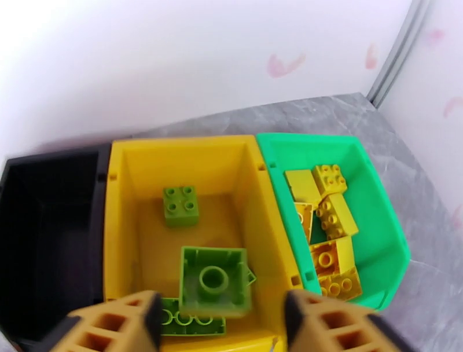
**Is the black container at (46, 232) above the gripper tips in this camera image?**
yes

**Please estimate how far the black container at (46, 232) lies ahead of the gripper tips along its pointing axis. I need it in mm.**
~96 mm

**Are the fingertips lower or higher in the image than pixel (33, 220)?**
lower

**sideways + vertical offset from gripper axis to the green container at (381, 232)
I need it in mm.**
right: 149 mm and down: 47 mm

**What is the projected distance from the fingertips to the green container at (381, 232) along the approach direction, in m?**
~0.089 m

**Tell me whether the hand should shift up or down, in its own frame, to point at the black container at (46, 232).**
down

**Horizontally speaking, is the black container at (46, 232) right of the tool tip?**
no

